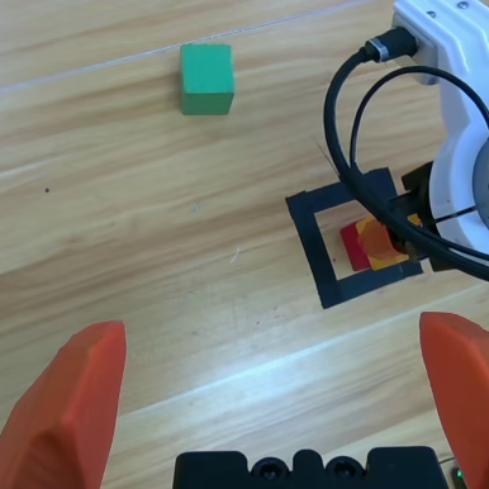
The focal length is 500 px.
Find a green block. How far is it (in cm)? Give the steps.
Position in the image: (209, 85)
Endpoints: (181, 79), (233, 79)
Size in the image = 233 - 181 = 52 px
Actual size: about 4.1 cm
Distance from the camera = focal length * actual size / size in the image = 500 * 4.1 / 52 = 39.4 cm
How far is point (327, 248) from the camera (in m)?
0.441
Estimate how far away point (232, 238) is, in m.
0.427
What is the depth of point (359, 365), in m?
0.440
